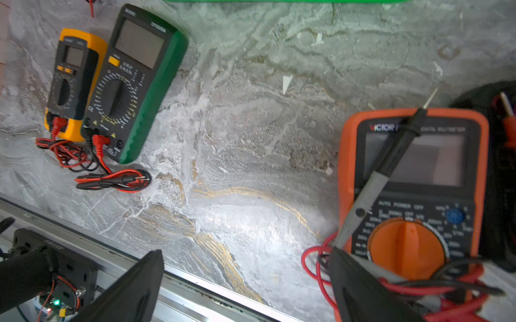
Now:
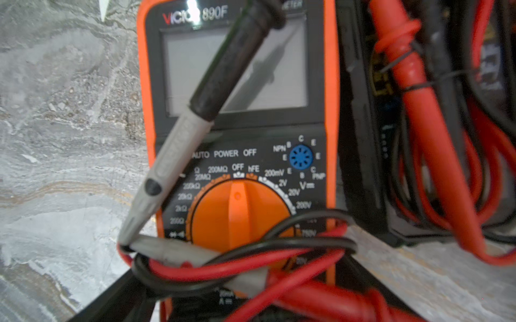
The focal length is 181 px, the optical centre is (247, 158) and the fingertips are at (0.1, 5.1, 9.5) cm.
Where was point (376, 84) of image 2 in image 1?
[501, 162]
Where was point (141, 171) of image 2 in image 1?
[297, 189]
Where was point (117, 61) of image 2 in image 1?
[290, 118]
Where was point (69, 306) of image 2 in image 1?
[234, 268]
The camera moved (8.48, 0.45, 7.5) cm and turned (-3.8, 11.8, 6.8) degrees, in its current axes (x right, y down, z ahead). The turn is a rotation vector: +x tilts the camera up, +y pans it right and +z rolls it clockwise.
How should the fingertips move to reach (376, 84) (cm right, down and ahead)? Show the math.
Same point in image 1: (501, 162)
Lens distortion: small, but non-square pixels can throw off triangulation
Depth ≈ 7.8 cm
Right of the camera ≈ 5.6 cm
Down from the camera ≈ -3.0 cm
Offset = (right, down, depth) - fingertips = (5.6, -3.0, 7.8) - (0.1, 5.1, 9.5) = (5.5, -8.1, -1.7) cm
Between the fingers? no
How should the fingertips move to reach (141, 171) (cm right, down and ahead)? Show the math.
Same point in image 1: (297, 189)
Lens distortion: small
Corrected for the turn = (297, 189) rotated by (3.8, -11.8, -6.8) degrees = (261, 172)
Shift in x = 261 - 141 = 120 px
Pixels from centre = 261 - 247 = 14 px
Depth = (focal length · move right - pixels from centre · move ahead) / shift = (181 · 8.48 - 14 · 7.5) / 120 = (1534.88 - 105) / 120 = 1429.88 / 120 = 11.9 cm
Right of the camera = (x - centre x) · depth / focal length = (141 - 247) · 11.9 / 181 = -7.0 cm
Down from the camera = (y - centre y) · depth / focal length = (171 - 158) · 11.9 / 181 = 0.9 cm
Offset = (right, down, depth) - fingertips = (-7.0, 0.9, 11.9) - (0.1, 5.1, 9.5) = (-7.1, -4.2, 2.4) cm
Between the fingers? no
